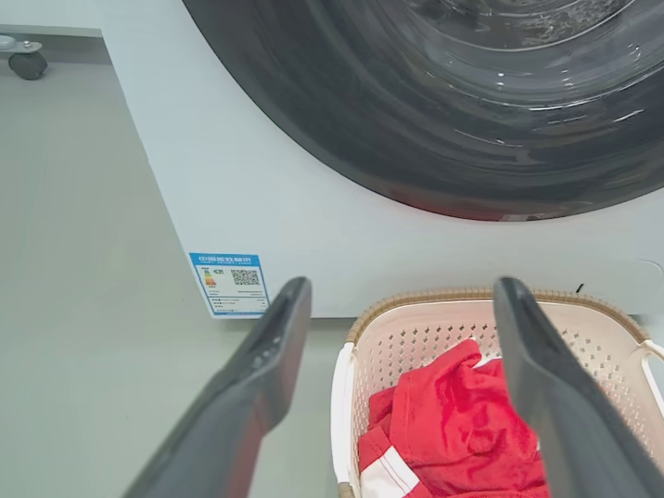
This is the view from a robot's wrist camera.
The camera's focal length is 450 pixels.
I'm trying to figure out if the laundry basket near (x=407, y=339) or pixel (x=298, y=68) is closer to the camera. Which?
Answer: pixel (x=298, y=68)
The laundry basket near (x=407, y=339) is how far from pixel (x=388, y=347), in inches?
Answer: 0.9 inches
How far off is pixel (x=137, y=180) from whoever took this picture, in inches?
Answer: 31.2 inches
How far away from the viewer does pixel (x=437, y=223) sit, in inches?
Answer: 17.1 inches
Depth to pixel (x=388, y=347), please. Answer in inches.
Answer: 17.5 inches
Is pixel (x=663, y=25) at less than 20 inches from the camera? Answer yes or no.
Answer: yes
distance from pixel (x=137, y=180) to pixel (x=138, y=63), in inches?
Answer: 18.7 inches
